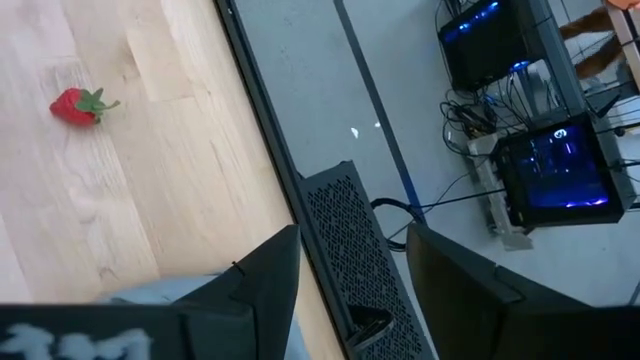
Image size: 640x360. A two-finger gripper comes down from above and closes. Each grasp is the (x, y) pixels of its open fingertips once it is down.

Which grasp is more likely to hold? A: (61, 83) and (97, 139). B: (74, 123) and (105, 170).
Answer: A

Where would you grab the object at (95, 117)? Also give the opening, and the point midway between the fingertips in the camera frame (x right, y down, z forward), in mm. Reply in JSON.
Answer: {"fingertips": [[71, 85], [105, 131]], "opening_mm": 52, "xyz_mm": [-224, -71, 310]}

